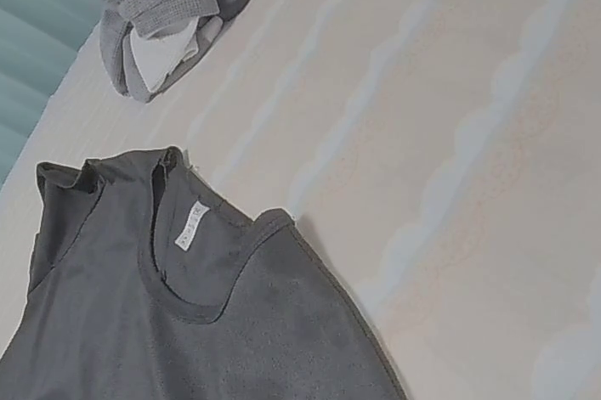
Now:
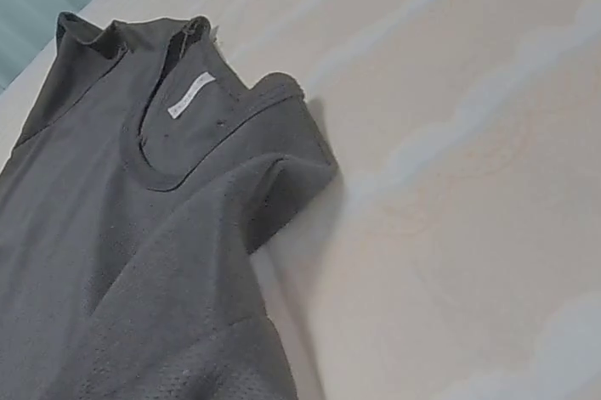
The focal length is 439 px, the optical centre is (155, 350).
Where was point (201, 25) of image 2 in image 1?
[173, 154]
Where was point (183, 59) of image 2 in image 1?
[167, 188]
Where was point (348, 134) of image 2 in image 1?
[344, 246]
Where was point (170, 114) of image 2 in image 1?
[179, 246]
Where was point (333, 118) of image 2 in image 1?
[325, 235]
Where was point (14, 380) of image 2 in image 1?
out of view
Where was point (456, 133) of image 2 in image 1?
[428, 230]
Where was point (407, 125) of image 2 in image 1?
[388, 230]
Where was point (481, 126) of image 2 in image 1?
[445, 220]
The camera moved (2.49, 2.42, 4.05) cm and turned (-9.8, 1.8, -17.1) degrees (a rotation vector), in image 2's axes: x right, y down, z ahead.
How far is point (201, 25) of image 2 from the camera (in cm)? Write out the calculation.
In image 1: (173, 154)
Lens distortion: too large to triangulate
Estimated depth ≈ 25.6 cm
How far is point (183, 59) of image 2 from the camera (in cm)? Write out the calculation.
In image 1: (167, 188)
Lens distortion: too large to triangulate
Estimated depth ≈ 25.2 cm
